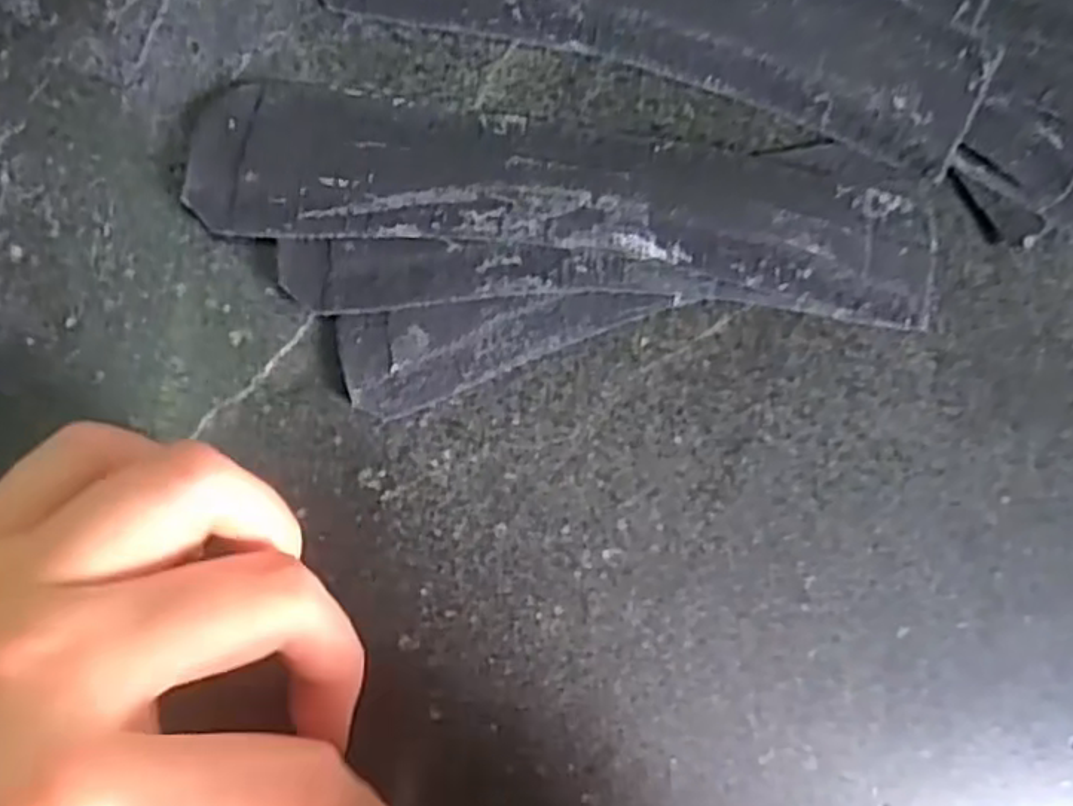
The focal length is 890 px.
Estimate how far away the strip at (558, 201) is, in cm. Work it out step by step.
Endpoints: (183, 177), (932, 300)
Physical span ≈ 18.7 cm
Span in the image = sqrt((932 - 183)^2 + (300 - 177)^2) = 759 px
Distance from the camera = focal length * physical span / span in the image = 890 * 18.7 / 759 = 21.9 cm
